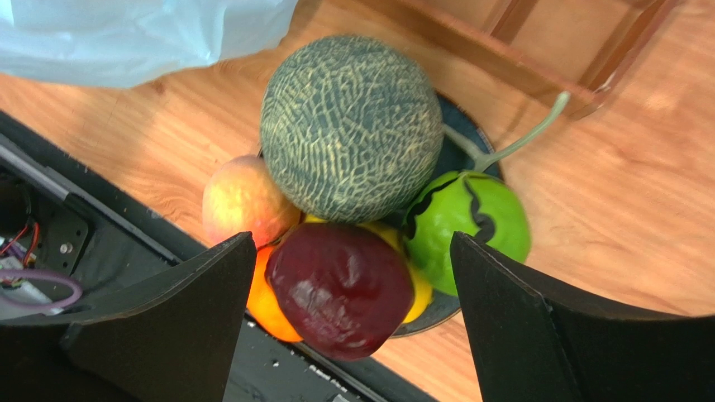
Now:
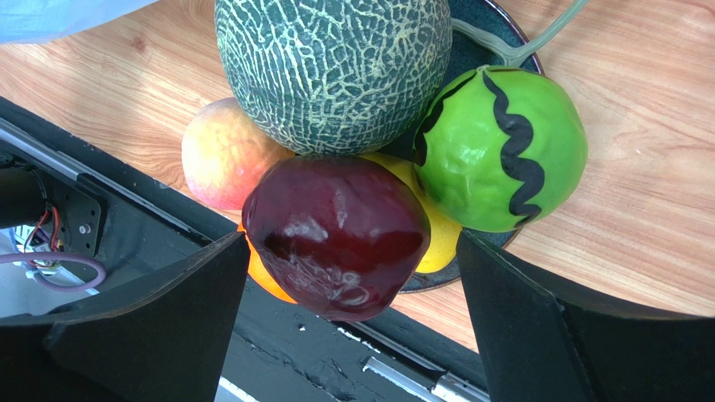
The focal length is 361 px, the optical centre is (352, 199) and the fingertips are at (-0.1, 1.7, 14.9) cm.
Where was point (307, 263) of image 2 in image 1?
[322, 310]
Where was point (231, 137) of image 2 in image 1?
[254, 194]
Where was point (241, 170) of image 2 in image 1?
[259, 222]
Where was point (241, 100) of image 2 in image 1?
[275, 170]
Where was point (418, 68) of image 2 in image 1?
[419, 169]
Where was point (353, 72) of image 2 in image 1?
[374, 170]
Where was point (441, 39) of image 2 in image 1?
[436, 147]
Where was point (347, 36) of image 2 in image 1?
[375, 145]
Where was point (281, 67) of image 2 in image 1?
[321, 158]
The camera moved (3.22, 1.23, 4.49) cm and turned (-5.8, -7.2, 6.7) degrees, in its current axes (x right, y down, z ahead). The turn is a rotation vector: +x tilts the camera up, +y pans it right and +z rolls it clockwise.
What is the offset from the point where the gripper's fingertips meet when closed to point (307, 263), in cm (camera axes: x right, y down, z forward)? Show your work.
Same point in image 1: (322, 310)
Lens distortion: small
Without the rotation = (322, 310) rotated by (5.8, 7.2, -6.7) degrees = (378, 271)
Shift in x = 378 - 307 = 71 px
Pixels from centre = 378 - 352 = 26 px
Depth = (focal length * move right - pixels from centre * move ahead) / shift = (361 * 3.22 - 26 * 4.49) / 71 = (1162.42 - 116.74) / 71 = 1045.68 / 71 = 14.7 cm
Right of the camera = (x - centre x) * depth / focal length = (307 - 352) * 14.7 / 361 = -1.8 cm
Down from the camera = (y - centre y) * depth / focal length = (263 - 199) * 14.7 / 361 = 2.6 cm
Offset = (right, down, depth) - fingertips = (-1.8, 2.6, 14.7) - (-0.1, 1.7, 14.9) = (-1.7, 0.9, -0.2) cm
Between the fingers? yes
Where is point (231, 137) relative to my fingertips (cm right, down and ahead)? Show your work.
Same point in image 1: (254, 194)
Lens distortion: small
Without the rotation = (254, 194) rotated by (5.8, 7.2, -6.7) degrees = (299, 167)
Shift in x = 299 - 231 = 68 px
Pixels from centre = 299 - 352 = -53 px
Depth = (focal length * move right - pixels from centre * move ahead) / shift = (361 * 3.22 - (-53) * 4.49) / 68 = (1162.42 - (-237.97)) / 68 = 1400.39 / 68 = 20.6 cm
Right of the camera = (x - centre x) * depth / focal length = (231 - 352) * 20.6 / 361 = -6.9 cm
Down from the camera = (y - centre y) * depth / focal length = (137 - 199) * 20.6 / 361 = -3.5 cm
Offset = (right, down, depth) - fingertips = (-6.9, -3.5, 20.6) - (-0.1, 1.7, 14.9) = (-6.8, -5.2, 5.7) cm
Between the fingers? no
